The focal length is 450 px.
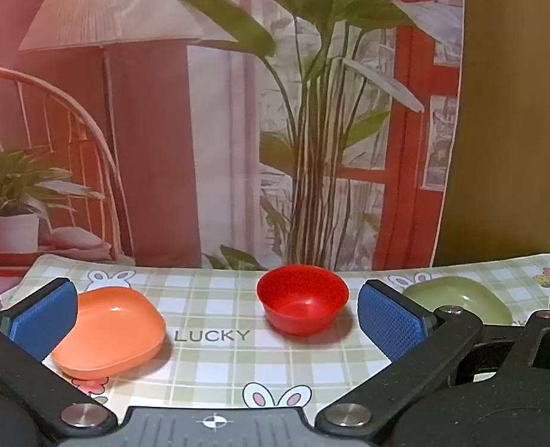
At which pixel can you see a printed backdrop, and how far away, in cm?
[105,12], 49.7 cm

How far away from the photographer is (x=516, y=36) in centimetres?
59.0

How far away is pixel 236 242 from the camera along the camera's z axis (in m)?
0.759

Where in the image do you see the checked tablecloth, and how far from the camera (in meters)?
[213,371], 0.530 meters

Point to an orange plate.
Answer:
[111,333]

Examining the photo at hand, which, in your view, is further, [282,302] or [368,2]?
[282,302]

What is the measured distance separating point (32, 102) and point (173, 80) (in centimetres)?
21.0

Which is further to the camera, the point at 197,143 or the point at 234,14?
the point at 197,143

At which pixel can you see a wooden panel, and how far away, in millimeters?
[524,42], 594 millimeters

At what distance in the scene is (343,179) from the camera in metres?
0.692

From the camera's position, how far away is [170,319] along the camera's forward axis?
0.605 metres

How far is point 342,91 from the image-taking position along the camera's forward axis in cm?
60.8

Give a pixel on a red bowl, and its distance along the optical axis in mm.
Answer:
(303, 298), 645 mm

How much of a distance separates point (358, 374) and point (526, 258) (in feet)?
1.487

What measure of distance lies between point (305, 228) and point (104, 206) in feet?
1.090

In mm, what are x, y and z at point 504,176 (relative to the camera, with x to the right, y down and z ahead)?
(406, -72, 709)

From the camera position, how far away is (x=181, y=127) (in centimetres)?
61.6

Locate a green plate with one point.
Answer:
(461, 300)

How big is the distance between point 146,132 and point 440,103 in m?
0.442

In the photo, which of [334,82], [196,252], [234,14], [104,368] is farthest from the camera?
[196,252]

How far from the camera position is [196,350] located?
557 mm

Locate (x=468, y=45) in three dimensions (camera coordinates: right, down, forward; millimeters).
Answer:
(301, -257, 594)

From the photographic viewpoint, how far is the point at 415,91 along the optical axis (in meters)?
0.618
